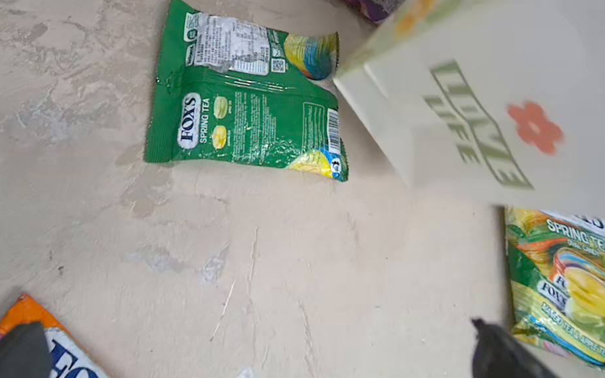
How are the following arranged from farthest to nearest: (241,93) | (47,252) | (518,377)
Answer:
(241,93) > (47,252) > (518,377)

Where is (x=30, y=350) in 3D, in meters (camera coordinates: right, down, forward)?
(-0.053, 0.028, 0.087)

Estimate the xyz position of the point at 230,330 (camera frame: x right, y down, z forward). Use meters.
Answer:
(-0.051, 0.086, 0.317)

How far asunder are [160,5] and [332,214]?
22.7cm

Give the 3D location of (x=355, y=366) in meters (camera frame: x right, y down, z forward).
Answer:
(0.035, 0.114, 0.350)

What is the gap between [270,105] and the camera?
0.355 m

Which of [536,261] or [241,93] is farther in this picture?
[536,261]

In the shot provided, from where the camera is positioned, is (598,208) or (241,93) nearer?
(598,208)

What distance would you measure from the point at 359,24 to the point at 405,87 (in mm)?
210

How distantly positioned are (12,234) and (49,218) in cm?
2.2

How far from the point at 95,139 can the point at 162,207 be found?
0.222 ft

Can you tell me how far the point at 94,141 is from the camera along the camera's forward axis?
309 mm

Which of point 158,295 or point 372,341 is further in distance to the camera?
point 372,341

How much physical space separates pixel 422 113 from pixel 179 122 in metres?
0.177

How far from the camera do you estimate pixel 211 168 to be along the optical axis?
0.343 metres

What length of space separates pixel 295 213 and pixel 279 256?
36 millimetres

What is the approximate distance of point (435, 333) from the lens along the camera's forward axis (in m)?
0.388

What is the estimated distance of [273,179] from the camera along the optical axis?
365mm

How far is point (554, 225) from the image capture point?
441 millimetres

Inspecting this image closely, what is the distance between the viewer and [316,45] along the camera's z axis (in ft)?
1.312

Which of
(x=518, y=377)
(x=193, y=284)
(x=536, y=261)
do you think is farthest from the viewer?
(x=536, y=261)

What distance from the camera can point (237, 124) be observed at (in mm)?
342

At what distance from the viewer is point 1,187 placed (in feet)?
0.905
